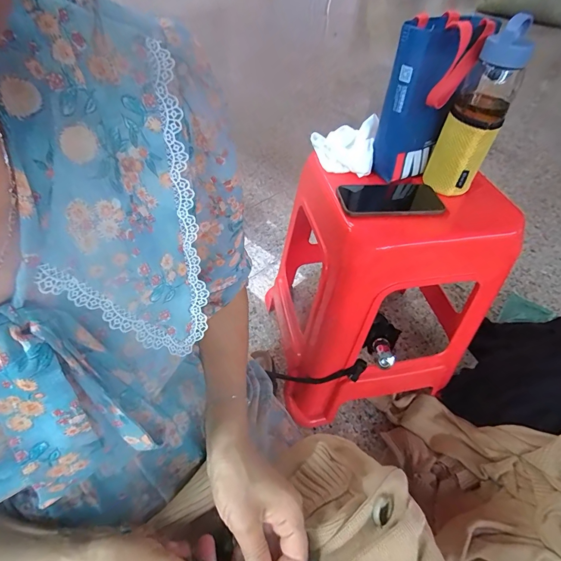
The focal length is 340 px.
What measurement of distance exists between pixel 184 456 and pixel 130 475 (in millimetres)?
55

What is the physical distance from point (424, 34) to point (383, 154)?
0.545 ft

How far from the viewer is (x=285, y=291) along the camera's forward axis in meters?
0.812

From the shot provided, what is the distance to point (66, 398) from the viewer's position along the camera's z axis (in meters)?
0.194

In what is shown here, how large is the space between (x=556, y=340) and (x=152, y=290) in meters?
0.952

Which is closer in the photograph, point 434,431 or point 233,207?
point 233,207

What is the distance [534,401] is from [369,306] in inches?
17.79

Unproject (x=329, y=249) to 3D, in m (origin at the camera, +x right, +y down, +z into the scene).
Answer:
(0.081, -0.051, 0.567)

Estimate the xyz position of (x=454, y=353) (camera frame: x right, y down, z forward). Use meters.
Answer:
(0.355, 0.149, 0.702)

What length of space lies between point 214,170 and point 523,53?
415 millimetres

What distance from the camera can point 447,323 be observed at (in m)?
0.828

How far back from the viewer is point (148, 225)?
0.225 metres

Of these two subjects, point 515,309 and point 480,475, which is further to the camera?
point 515,309

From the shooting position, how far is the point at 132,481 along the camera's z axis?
1.022 ft

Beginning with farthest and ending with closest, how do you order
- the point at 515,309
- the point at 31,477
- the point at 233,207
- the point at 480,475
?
1. the point at 515,309
2. the point at 480,475
3. the point at 233,207
4. the point at 31,477

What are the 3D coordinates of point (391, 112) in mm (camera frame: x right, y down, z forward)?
(166, -250, 511)

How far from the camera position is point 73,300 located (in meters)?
0.212

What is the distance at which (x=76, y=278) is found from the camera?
0.672 ft

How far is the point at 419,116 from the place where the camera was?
19.63 inches

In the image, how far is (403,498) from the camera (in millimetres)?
340

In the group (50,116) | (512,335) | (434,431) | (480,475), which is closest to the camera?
(50,116)

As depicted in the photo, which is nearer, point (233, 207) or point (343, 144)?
point (233, 207)

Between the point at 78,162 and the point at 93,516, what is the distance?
0.294 meters
